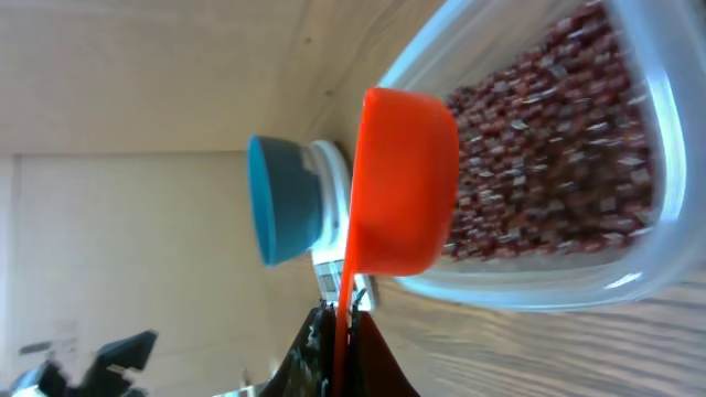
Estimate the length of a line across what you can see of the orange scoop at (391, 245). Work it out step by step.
Physical span ≈ 2.5 cm
Edge pixels: (347, 240), (439, 252)
Span in pixels = √((439 − 347)² + (252 − 240)²) = 93 px
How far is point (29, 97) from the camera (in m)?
0.649
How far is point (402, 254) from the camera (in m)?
0.090
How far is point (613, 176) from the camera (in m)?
0.126
